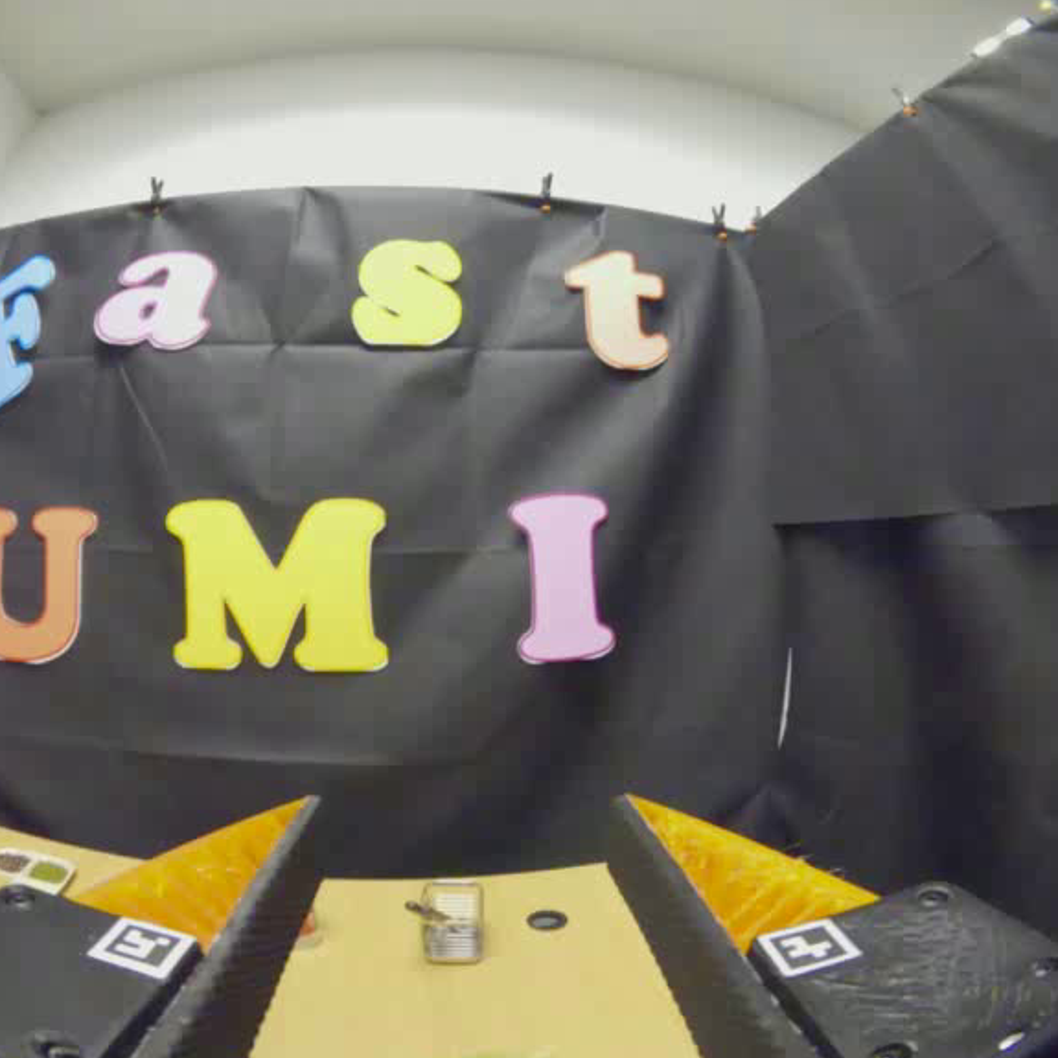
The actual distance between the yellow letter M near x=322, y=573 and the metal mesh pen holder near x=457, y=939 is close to 642 mm.
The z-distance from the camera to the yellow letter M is 909 mm.
